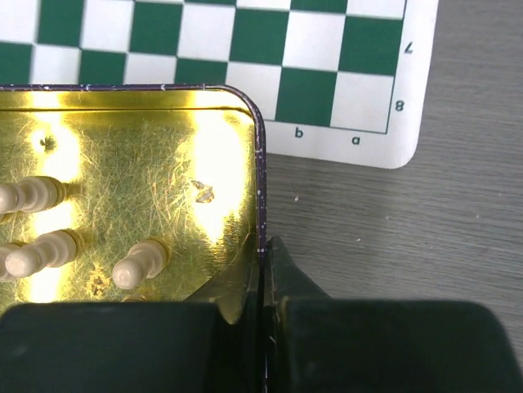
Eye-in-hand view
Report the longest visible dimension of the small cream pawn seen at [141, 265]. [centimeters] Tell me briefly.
About 2.4cm, I think.
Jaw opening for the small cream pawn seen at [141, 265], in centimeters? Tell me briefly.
About 1.4cm across.
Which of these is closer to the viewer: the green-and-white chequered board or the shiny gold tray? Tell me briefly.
The shiny gold tray, by the look of it.
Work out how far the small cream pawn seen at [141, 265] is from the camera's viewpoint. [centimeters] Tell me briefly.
Close to 14.0cm.
